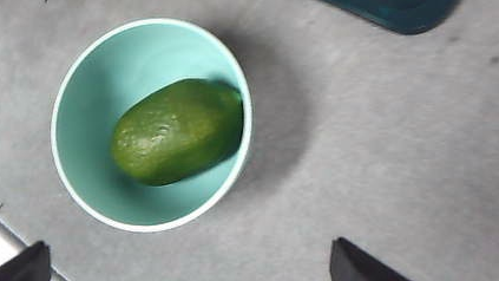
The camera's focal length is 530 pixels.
### Is the bowl near (85, 96) left or right of the robot hand?
left

### Quick one: fingertip distance to the avocado near (177, 132) in inches?
6.7 inches

### How far forward along the approach axis does the bowl near (85, 96) sit relative to the gripper's fingertips in inches?
8.2 inches

